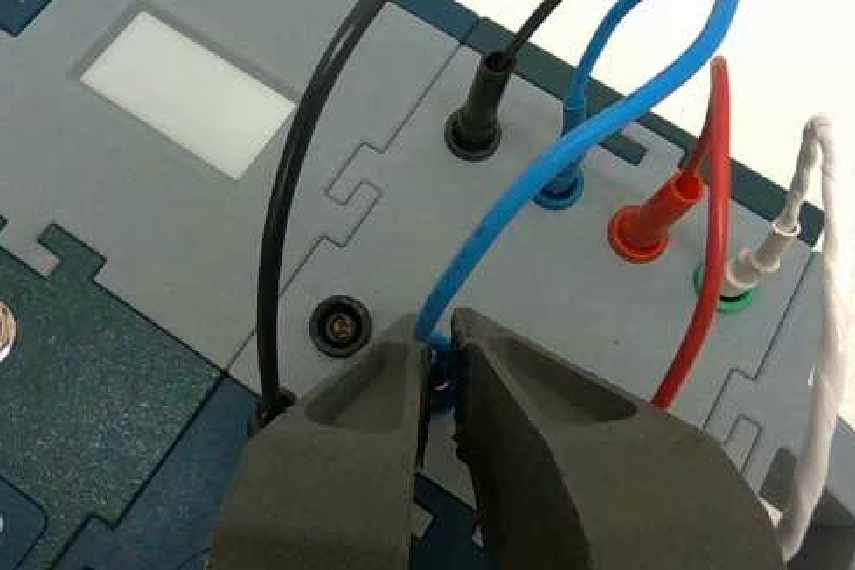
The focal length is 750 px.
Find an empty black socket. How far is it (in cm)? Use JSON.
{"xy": [340, 324], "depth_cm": 16.4}
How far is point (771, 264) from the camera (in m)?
0.152
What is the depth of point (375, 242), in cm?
17.2
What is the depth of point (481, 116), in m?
0.167
